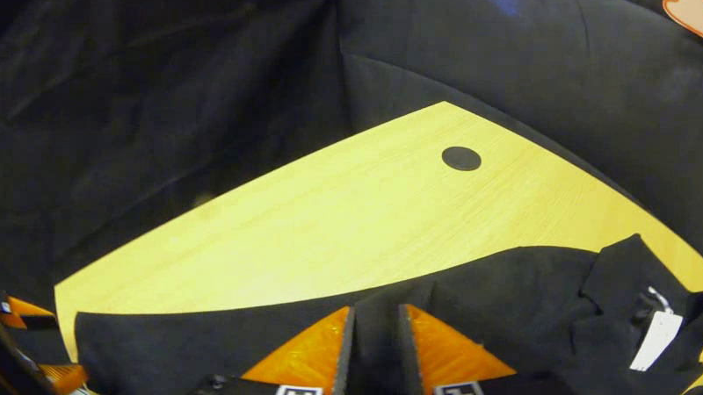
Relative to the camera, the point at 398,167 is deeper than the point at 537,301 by 18 centimetres.
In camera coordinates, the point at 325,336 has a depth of 9 centimetres.
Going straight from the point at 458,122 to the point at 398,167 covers 17 centimetres.
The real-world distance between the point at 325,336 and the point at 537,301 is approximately 16 centimetres.
